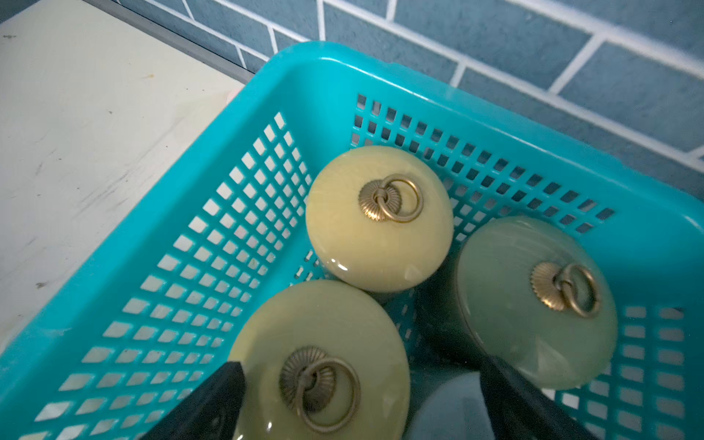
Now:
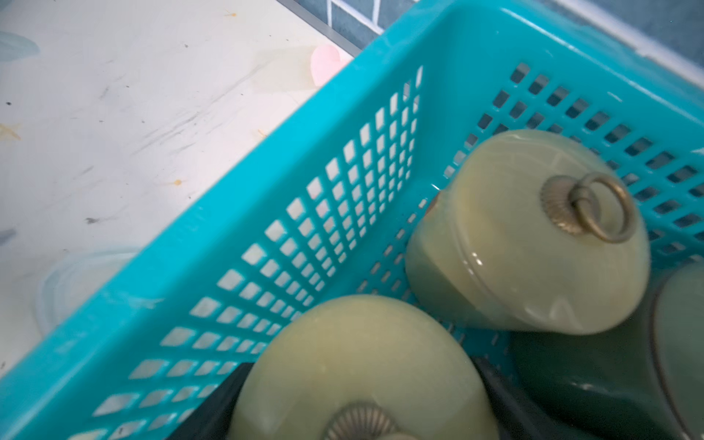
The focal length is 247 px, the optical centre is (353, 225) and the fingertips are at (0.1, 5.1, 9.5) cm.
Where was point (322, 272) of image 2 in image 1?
[241, 285]
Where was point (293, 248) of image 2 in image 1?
[196, 272]
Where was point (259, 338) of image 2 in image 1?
[188, 349]
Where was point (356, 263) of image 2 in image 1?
[282, 270]
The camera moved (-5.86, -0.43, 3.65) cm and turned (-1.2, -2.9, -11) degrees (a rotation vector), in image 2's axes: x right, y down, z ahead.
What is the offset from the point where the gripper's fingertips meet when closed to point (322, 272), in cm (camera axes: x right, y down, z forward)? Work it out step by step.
Match in image 1: (241, 285)
Lens distortion: small
Corrected for the turn = (241, 285) rotated by (1.2, 2.9, 11) degrees = (248, 258)
Parallax in x = 248 - 322 = -74 px
Pixels from centre = 248 - 353 = -105 px
Depth = (focal length * move right - pixels from centre * move ahead) / parallax = (247 * (-5.86) - (-105) * 3.65) / (-74) = (-1447.42 - (-383.25)) / (-74) = -1064.17 / (-74) = 14.4 cm
Right of the camera: about -1.8 cm
Down from the camera: about 2.5 cm
Offset = (right, down, depth) - fingertips = (-1.8, 2.5, 14.4) - (0.1, 5.1, 9.5) = (-1.9, -2.6, 4.9) cm
Would the fingertips close on that exact spot? no
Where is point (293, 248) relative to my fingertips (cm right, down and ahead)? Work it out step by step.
Match in image 1: (196, 272)
Lens distortion: small
Corrected for the turn = (196, 272) rotated by (1.2, 2.9, 11) degrees = (208, 237)
Parallax in x = 208 - 293 = -85 px
Pixels from centre = 208 - 353 = -145 px
Depth = (focal length * move right - pixels from centre * move ahead) / parallax = (247 * (-5.86) - (-145) * 3.65) / (-85) = (-1447.42 - (-529.25)) / (-85) = -918.17 / (-85) = 10.8 cm
Right of the camera = (x - centre x) * depth / focal length = (293 - 353) * 10.8 / 247 = -2.6 cm
Down from the camera = (y - centre y) * depth / focal length = (248 - 225) * 10.8 / 247 = 1.0 cm
Offset = (right, down, depth) - fingertips = (-2.6, 1.0, 10.8) - (0.1, 5.1, 9.5) = (-2.7, -4.1, 1.3) cm
Would the fingertips close on that exact spot? no
